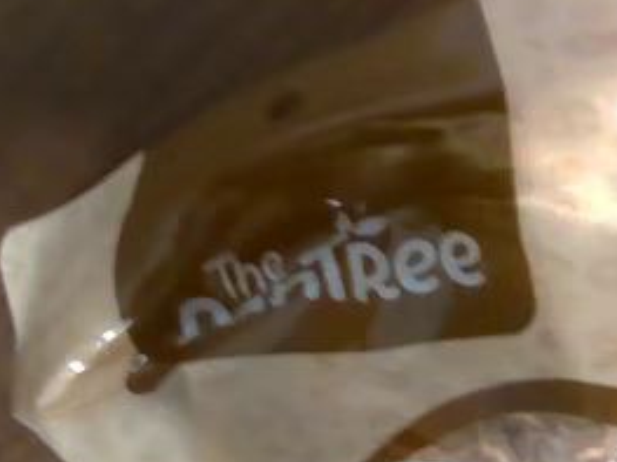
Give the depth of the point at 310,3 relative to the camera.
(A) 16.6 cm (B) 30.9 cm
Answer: (A)
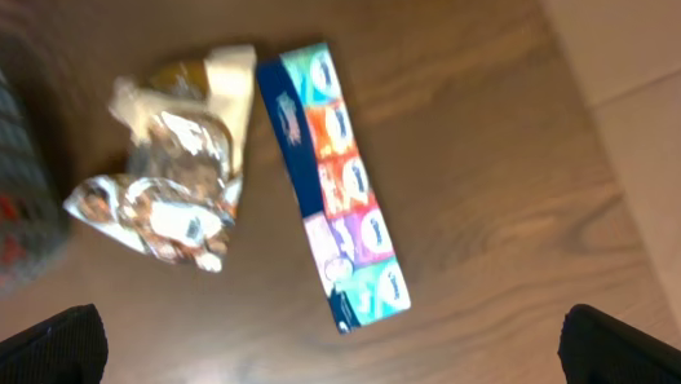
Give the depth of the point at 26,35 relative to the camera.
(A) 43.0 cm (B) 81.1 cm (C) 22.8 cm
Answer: (A)
